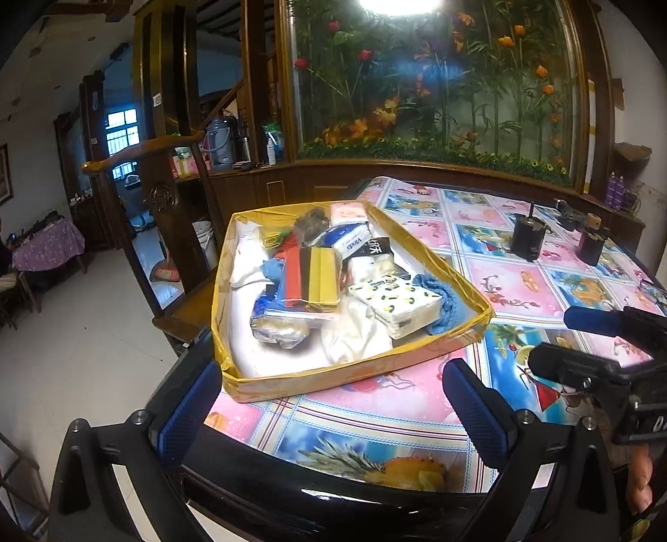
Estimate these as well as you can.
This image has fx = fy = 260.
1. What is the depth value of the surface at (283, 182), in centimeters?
155 cm.
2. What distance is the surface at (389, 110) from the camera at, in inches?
49 in.
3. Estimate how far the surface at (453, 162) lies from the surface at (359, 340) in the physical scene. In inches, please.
58 in.
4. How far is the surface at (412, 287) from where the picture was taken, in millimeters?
228 mm.
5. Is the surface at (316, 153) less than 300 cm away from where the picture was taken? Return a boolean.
True
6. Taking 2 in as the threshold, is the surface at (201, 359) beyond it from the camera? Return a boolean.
True
